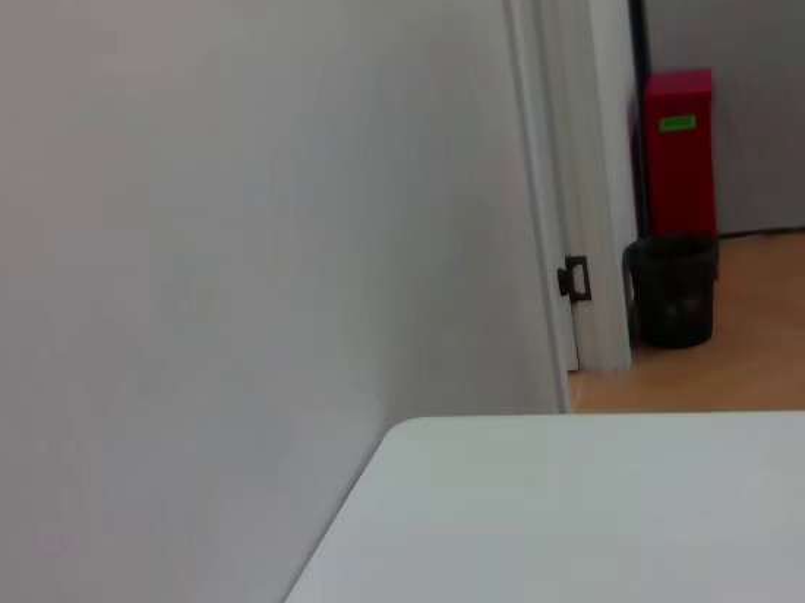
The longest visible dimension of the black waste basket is 0.30 metres.
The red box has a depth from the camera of 2.64 metres.
